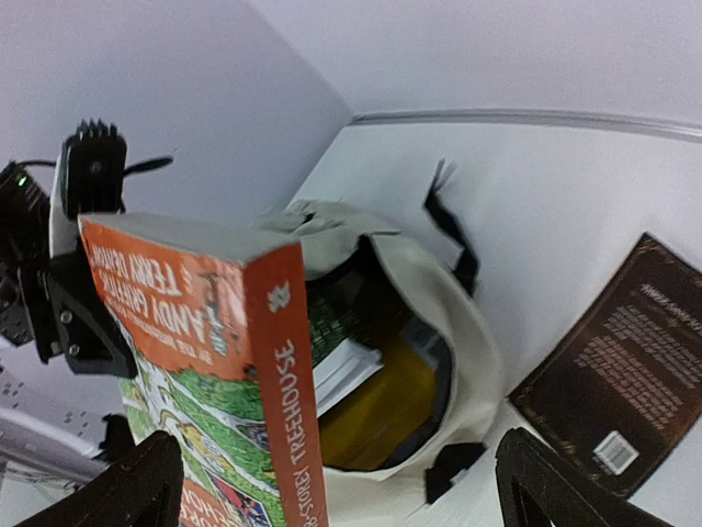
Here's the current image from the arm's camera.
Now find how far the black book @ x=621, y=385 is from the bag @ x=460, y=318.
Roughly 15.7 cm in a straight line.
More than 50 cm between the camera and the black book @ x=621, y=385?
no
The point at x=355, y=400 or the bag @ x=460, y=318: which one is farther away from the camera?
The farther one is the point at x=355, y=400.
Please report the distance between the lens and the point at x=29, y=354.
Somewhere near 56.1 cm.
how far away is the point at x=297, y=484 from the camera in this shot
That's 10.8 cm.
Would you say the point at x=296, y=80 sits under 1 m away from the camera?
yes
